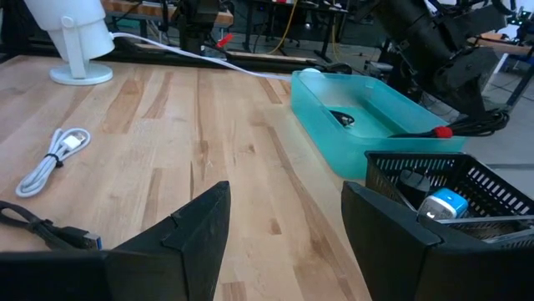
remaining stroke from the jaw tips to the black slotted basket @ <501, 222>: 11.9 centimetres.
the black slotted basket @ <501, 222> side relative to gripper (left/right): Right.
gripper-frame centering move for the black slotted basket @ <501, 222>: 21.4 centimetres right, then 10.0 centimetres down.
